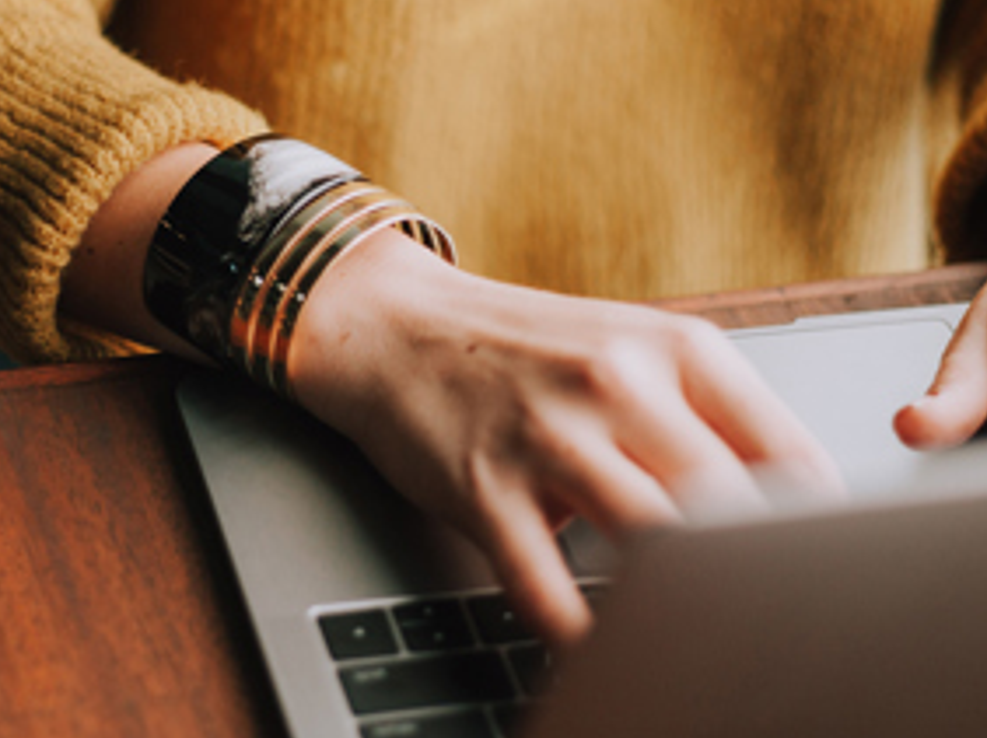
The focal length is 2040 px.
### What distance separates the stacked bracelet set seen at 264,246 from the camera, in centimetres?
53cm

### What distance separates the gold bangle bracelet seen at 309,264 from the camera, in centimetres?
53cm

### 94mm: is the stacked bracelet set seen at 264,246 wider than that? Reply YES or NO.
NO

